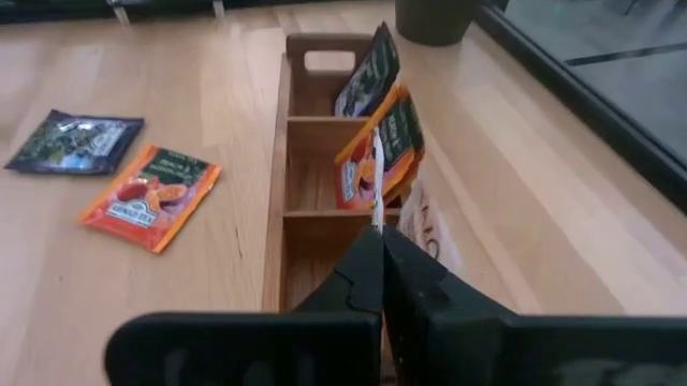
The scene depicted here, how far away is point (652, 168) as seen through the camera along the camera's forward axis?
0.276m

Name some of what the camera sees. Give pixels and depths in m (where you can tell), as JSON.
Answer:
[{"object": "dark sachet", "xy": [365, 73], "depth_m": 0.253}, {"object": "red-orange sachet", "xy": [389, 149]}]

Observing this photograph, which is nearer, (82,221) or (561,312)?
(561,312)

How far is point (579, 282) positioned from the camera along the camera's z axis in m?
0.218

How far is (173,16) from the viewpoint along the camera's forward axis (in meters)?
0.416

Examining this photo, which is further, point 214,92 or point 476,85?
point 476,85

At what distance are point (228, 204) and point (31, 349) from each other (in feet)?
0.413

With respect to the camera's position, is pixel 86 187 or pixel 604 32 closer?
pixel 86 187

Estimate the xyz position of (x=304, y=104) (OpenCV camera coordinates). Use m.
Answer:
(-0.032, -0.073, 0.296)

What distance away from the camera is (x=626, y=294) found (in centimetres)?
21.5

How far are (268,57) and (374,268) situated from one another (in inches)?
13.38

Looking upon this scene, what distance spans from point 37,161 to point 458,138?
0.329 m

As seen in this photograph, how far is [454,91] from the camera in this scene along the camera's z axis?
345 mm

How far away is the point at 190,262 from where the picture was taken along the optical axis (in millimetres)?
214

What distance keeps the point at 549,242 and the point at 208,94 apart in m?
0.304

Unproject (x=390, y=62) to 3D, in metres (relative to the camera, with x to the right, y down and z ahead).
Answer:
(0.031, -0.084, 0.228)

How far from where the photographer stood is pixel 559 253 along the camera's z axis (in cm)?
23.2

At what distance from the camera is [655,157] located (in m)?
0.273
